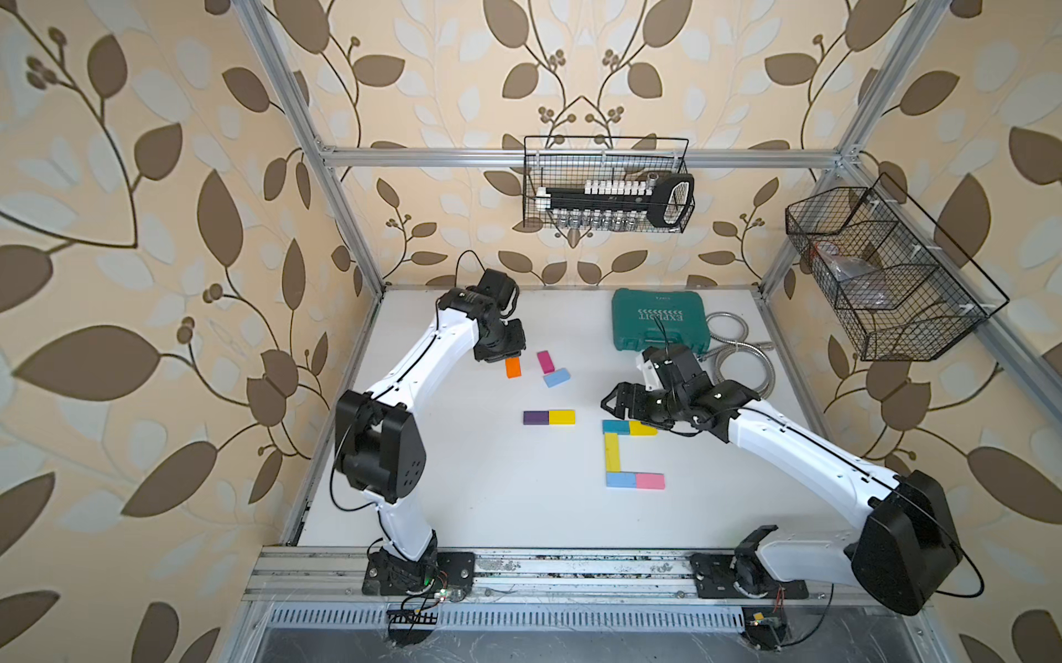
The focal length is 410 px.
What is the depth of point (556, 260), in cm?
119.7
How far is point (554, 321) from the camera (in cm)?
132.8
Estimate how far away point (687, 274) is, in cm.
122.5
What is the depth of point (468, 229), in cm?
111.5
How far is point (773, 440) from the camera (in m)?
0.52
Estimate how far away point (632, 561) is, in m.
0.77
